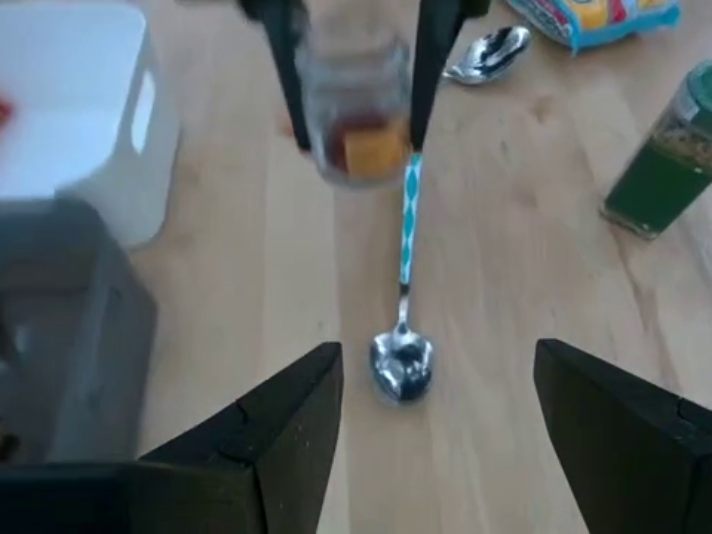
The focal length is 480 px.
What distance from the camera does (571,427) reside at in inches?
3.36

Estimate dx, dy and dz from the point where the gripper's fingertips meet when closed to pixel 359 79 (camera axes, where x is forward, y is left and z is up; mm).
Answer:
(49, 17, 81)

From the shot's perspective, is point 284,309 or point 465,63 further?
point 465,63

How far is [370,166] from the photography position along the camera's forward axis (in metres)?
0.186

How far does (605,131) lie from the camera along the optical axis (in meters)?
0.352

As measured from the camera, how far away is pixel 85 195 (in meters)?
0.258

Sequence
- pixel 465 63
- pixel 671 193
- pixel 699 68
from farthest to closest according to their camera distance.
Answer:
pixel 465 63, pixel 671 193, pixel 699 68

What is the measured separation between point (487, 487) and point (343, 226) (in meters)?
0.180

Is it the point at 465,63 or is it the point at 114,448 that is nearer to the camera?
the point at 114,448

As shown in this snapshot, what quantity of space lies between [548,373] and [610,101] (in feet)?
1.151

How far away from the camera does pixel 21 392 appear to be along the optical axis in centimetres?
28.1

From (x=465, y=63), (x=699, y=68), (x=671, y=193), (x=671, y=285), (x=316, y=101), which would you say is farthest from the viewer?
(x=465, y=63)

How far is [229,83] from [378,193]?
15.8cm

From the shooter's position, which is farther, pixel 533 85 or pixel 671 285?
pixel 533 85

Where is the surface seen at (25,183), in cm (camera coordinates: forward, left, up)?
(34.5, 22.6, 5.7)

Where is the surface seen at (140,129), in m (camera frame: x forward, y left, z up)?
(0.292, 0.126, 0.081)

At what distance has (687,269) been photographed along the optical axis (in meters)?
0.298

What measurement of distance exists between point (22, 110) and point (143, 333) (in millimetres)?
218

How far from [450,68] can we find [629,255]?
0.202 metres

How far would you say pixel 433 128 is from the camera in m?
0.360

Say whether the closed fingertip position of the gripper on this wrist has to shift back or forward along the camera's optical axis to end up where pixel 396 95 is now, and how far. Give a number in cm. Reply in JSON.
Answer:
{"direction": "forward", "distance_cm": 6.0}

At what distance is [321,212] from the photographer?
33.0 centimetres

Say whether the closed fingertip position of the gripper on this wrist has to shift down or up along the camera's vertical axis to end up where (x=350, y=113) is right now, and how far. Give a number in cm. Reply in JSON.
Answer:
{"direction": "up", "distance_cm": 7.3}

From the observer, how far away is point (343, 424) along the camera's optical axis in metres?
0.266

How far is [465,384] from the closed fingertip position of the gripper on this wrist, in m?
0.176

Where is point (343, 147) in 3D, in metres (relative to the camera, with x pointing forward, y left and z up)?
(0.179, 0.004, 0.044)

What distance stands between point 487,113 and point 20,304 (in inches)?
13.46
